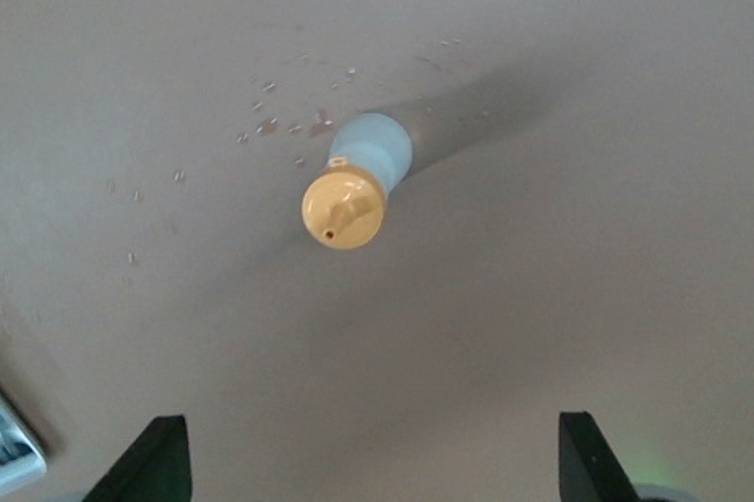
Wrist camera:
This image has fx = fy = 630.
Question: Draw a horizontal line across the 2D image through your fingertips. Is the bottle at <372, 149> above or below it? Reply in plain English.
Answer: In the 2D image, the bottle at <372, 149> is above the fingertips.

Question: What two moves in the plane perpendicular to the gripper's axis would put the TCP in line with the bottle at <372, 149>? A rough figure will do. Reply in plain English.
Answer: To center the bottle at <372, 149> on the tool axis, the gripper moves 2 cm left and 6 cm up.

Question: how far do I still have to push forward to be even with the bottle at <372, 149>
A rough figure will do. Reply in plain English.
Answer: To be level with the bottle at <372, 149>, the gripper must still advance 31 cm.

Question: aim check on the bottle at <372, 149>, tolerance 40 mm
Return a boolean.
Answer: false

